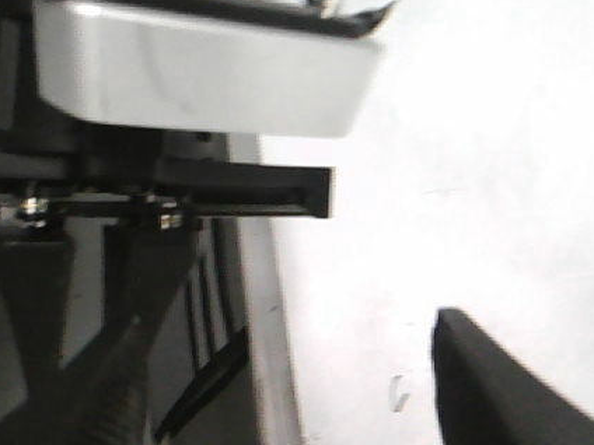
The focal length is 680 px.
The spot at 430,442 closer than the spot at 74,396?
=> No.
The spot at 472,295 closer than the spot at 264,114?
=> No.
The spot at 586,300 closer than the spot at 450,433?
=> No.
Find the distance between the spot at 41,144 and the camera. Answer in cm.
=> ~18.3 cm.
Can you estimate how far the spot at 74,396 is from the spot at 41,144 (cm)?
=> ~11.2 cm.
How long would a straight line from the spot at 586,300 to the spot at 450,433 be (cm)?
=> ~21.0 cm.
